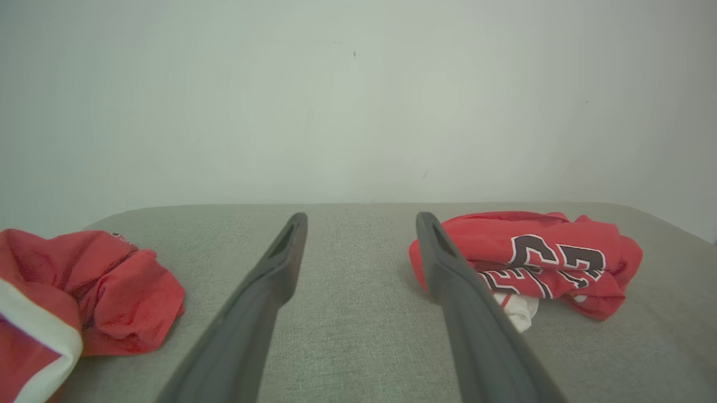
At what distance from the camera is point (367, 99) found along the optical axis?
1.811 feet

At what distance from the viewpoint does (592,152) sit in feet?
2.257

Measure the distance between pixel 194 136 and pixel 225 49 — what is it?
0.583 feet

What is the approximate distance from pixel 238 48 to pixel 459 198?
579 millimetres

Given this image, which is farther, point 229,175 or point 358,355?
point 229,175

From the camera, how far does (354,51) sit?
1.687 ft

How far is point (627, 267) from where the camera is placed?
254 millimetres

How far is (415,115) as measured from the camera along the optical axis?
580mm

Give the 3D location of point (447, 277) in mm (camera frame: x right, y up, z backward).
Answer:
(25, -23, -77)

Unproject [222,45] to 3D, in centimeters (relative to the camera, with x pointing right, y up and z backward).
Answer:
(-24.3, 27.1, -47.9)

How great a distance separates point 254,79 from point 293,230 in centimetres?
50.6

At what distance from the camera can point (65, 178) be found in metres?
0.523

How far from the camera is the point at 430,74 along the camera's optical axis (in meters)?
0.551

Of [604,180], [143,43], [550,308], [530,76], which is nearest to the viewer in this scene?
[550,308]

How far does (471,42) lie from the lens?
1.771 feet

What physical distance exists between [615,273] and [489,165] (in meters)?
0.432

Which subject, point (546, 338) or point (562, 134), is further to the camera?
point (562, 134)

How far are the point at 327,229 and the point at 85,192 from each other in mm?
555

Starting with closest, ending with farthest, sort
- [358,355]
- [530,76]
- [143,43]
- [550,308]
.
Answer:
[358,355] → [550,308] → [143,43] → [530,76]

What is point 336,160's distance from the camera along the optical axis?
0.592 meters

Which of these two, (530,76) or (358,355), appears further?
(530,76)

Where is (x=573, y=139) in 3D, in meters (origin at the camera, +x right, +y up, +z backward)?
(0.540, 0.141, -0.665)

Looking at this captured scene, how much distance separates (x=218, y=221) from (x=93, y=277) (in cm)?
18.8
